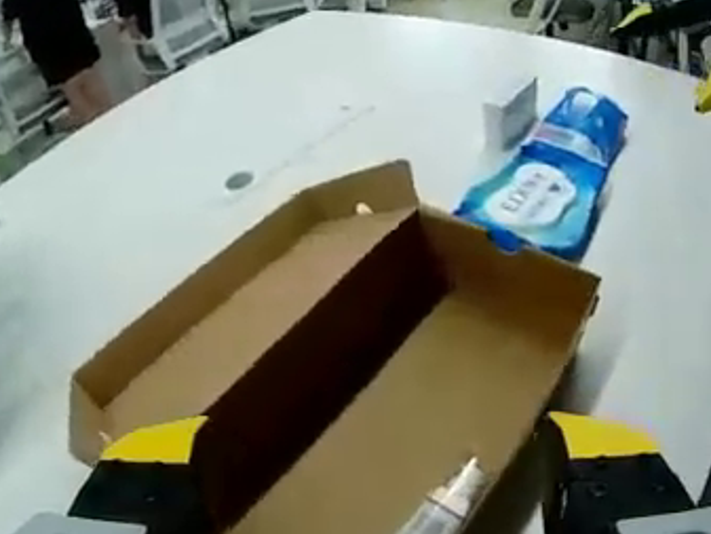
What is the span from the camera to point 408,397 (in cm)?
32.5

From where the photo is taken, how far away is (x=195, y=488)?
0.259ft

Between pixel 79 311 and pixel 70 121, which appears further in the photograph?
pixel 70 121

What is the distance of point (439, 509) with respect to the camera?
9.47 inches

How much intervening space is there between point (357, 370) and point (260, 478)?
113 millimetres

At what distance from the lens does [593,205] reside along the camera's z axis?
0.400 m

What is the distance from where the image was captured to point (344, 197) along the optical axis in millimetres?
411

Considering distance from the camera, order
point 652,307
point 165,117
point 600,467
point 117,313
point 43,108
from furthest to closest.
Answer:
point 43,108
point 165,117
point 117,313
point 652,307
point 600,467

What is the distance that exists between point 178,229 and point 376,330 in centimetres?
30.7

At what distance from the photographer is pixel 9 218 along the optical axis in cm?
64.3

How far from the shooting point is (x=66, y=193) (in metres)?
0.654

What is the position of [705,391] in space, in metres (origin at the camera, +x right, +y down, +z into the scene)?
(0.277, 0.109, 0.267)

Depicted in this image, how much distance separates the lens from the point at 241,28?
301.2 centimetres

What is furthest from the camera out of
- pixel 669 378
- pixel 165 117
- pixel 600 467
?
pixel 165 117

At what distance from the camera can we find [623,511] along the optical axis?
6.5 centimetres

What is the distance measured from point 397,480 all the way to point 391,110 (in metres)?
0.525

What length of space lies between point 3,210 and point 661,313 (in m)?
1.037

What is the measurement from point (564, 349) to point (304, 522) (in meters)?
0.234

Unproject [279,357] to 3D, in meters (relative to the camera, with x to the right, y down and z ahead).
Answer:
(-0.048, 0.058, 0.278)

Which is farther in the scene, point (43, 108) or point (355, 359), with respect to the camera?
point (43, 108)

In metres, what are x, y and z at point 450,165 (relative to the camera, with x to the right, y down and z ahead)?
(0.115, -0.122, 0.522)

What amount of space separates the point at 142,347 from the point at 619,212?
1.623 feet

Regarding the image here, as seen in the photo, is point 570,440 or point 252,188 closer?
point 570,440
